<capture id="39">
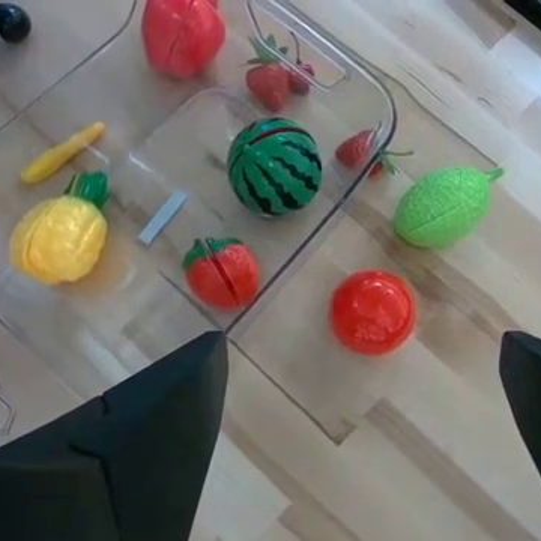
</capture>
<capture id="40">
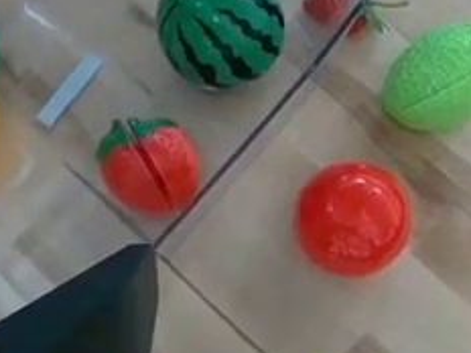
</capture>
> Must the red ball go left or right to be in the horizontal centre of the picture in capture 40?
Left.
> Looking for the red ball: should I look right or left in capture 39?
Right.
